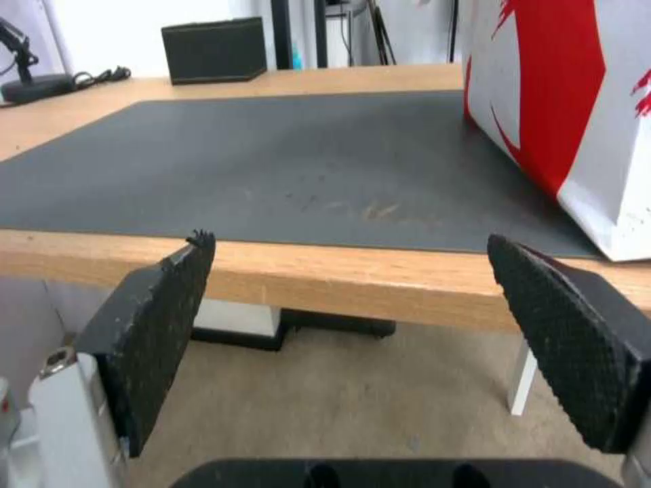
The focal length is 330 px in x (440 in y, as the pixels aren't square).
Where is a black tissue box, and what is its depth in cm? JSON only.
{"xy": [213, 51], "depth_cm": 74.1}
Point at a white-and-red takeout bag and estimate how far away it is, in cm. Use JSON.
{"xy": [557, 70], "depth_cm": 20.7}
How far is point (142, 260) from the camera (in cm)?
24.8
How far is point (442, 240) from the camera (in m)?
0.234
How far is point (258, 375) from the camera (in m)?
1.222
